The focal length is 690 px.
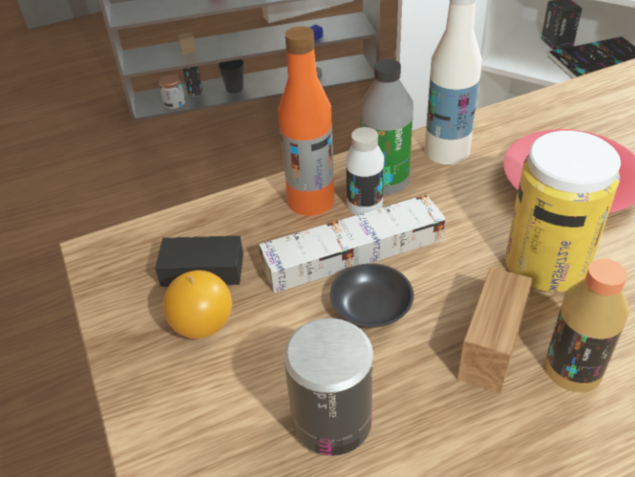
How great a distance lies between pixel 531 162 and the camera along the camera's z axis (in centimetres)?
66.7

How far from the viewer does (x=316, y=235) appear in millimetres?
774

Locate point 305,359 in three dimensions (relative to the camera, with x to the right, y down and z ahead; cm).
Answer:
(-1.0, 9.9, 56.2)

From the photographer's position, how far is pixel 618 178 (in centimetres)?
66.7

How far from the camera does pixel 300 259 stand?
0.748m

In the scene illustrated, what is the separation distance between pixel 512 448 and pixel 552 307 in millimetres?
176

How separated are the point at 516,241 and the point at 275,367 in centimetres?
28.4

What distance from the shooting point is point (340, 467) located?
2.008 ft

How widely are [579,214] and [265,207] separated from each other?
1.227ft

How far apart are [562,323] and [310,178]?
328 millimetres

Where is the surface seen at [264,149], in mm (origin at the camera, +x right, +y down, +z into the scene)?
(-169, -280, 2148)

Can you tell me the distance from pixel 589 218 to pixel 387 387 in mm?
253

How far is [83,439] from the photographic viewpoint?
1.450 meters

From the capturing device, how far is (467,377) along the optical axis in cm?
66.2

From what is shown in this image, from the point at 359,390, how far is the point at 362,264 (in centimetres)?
22.1

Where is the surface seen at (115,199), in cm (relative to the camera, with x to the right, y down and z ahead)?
(-60.0, -11.6, 201.0)

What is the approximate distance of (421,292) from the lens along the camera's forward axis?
75.3 centimetres

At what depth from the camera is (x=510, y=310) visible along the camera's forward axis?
650mm
